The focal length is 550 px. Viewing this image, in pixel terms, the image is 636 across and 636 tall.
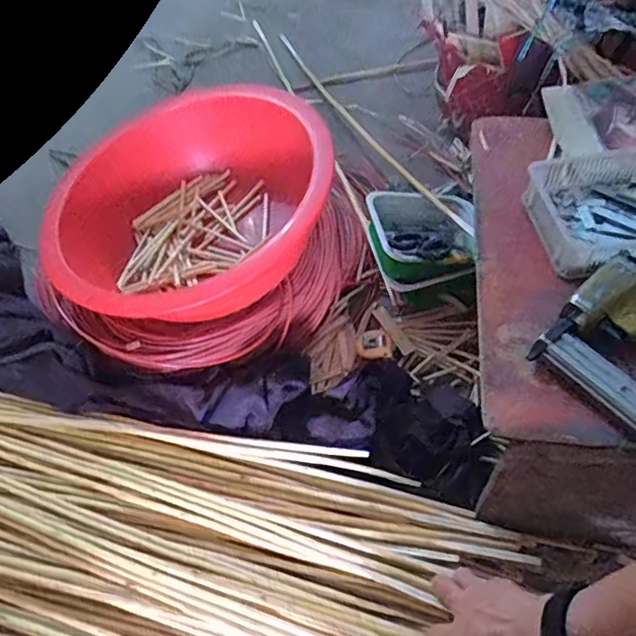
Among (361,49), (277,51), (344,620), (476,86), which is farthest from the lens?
(361,49)

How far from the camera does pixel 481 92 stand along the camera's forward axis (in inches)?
37.70

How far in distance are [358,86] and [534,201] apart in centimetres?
86.0

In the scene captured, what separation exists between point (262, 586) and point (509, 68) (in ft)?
2.780

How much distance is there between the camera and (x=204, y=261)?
85.4cm

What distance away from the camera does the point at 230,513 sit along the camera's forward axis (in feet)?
2.199

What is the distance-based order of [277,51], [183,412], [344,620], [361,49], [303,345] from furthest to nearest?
[361,49]
[277,51]
[303,345]
[183,412]
[344,620]

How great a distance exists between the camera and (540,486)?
573 millimetres

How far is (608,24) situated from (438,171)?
371 mm

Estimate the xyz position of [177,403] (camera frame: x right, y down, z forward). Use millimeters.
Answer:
(-192, 117, 751)

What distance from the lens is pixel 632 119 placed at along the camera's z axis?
2.595 ft

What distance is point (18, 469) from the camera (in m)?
0.716

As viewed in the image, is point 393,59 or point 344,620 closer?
point 344,620

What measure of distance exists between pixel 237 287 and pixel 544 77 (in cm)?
57.8

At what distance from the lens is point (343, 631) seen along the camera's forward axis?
0.587 metres

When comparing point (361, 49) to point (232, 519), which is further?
point (361, 49)

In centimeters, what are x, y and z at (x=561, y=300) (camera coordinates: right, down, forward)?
(26.9, -1.9, 60.5)

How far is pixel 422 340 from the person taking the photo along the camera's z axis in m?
0.863

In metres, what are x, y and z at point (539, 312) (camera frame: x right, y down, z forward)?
(0.242, -0.006, 0.600)

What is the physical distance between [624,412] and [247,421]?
1.445 ft

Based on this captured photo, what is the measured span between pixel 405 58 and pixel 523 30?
0.609m

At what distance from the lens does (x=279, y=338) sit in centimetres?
79.2

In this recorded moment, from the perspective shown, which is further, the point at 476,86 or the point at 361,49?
the point at 361,49
